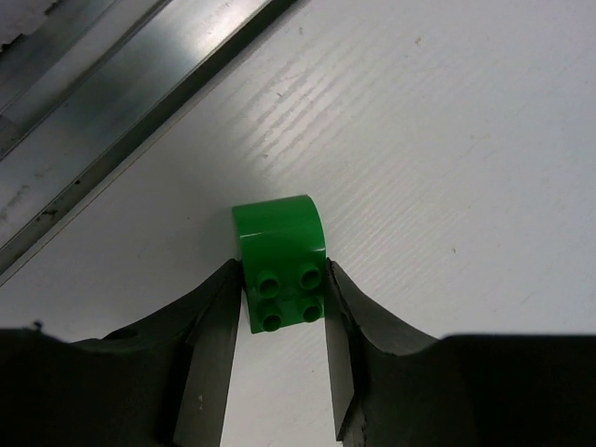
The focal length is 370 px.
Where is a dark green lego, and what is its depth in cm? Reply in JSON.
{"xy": [280, 232], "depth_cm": 13.2}
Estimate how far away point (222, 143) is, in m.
0.129
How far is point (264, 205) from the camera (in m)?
0.136
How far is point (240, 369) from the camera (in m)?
0.173
